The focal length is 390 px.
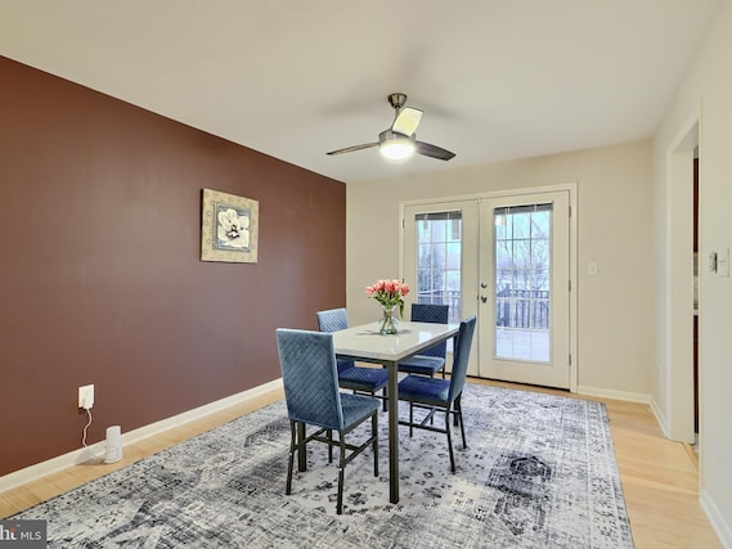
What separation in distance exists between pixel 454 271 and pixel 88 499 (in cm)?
366

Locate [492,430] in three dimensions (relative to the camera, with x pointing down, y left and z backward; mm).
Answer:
(1171, -949, -2891)

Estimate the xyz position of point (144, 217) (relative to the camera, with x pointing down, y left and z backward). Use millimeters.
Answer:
(-420, 1639, -2867)

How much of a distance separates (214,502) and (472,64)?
9.23 feet

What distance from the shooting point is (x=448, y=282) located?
14.7 feet

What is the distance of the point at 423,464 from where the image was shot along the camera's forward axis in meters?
2.40

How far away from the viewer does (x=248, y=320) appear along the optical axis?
3732 millimetres

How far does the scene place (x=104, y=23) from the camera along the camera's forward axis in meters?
1.87

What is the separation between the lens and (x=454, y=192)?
173 inches

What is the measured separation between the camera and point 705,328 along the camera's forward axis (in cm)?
192

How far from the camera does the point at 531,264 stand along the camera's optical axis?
13.1ft

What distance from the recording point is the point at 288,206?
4202 millimetres

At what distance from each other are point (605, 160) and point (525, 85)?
1691 mm

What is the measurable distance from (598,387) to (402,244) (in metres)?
2.55

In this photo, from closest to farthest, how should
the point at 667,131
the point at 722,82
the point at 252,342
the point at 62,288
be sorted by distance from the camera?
the point at 722,82, the point at 62,288, the point at 667,131, the point at 252,342

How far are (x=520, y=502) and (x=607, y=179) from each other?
3.04 metres

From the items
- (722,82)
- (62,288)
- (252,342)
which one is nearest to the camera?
(722,82)

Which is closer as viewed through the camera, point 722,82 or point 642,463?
point 722,82

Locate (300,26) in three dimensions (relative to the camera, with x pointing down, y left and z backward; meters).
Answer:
(-1.23, 0.32, -1.91)

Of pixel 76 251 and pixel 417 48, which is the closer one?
pixel 417 48

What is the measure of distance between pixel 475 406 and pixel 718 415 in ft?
5.96

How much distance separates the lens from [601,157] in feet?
12.0

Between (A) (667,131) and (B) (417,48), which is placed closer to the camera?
(B) (417,48)
